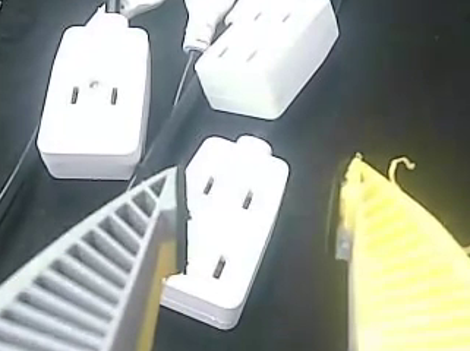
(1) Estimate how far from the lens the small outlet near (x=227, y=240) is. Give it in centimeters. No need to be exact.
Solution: Approx. 18 centimeters.
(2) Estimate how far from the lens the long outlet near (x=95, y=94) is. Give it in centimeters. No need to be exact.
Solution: Approx. 20 centimeters.
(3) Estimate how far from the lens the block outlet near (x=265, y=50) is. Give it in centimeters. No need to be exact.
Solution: Approx. 21 centimeters.
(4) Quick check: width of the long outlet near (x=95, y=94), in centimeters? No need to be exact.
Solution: Approx. 3 centimeters.
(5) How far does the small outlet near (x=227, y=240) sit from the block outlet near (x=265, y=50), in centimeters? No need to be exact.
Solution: Approx. 6 centimeters.
